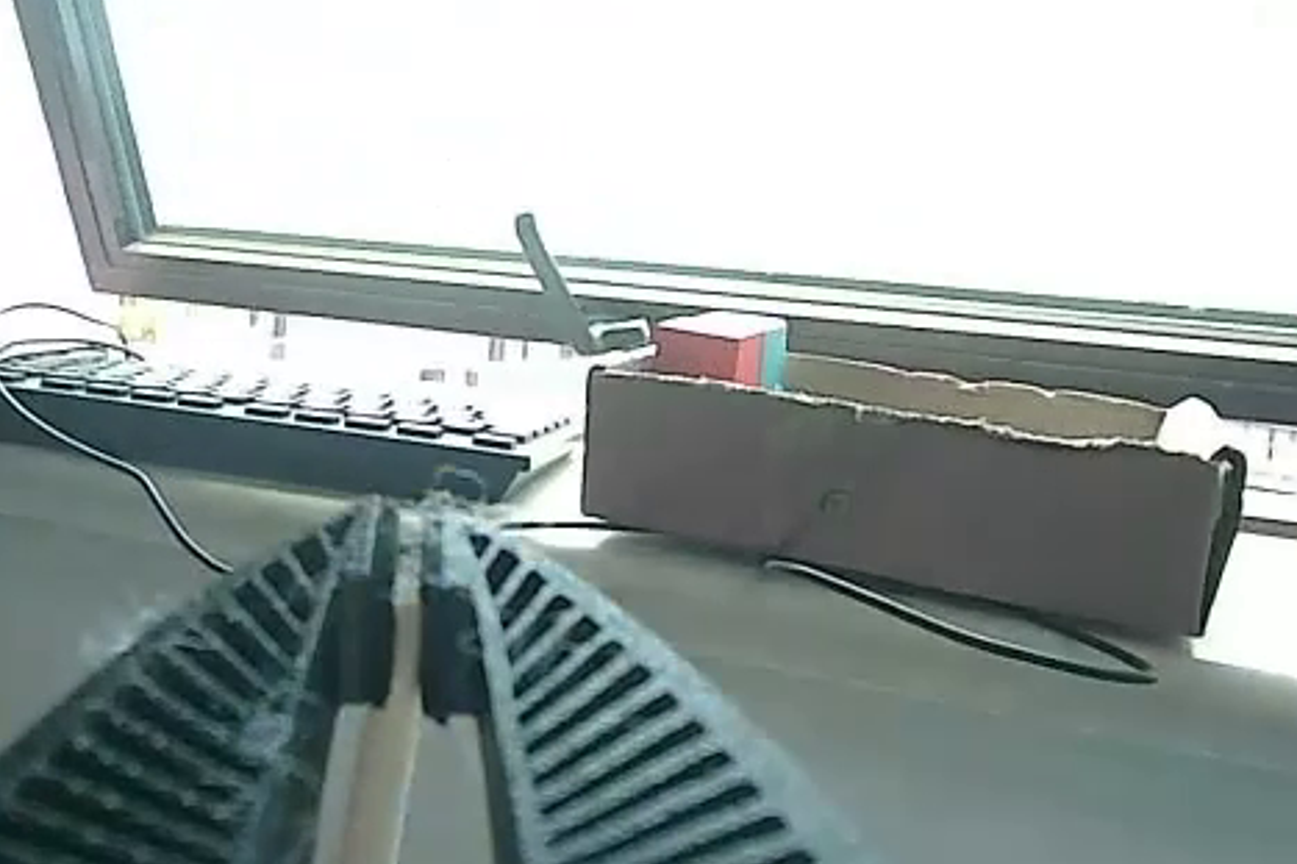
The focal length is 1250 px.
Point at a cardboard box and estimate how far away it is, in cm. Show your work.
Location: (1070, 504)
Opposite edges: (587, 447), (1238, 527)
Apparent size = √((1238 − 587)² + (527 − 447)²) = 656 px
Physical size ≈ 18.4 cm
Depth = focal length × physical size ÷ apparent size = 1250 × 18.4 ÷ 656 = 35.1 cm
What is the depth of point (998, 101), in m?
0.674
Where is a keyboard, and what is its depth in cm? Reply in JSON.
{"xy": [273, 426], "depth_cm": 45.6}
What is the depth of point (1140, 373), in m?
0.658
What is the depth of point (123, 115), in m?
0.843
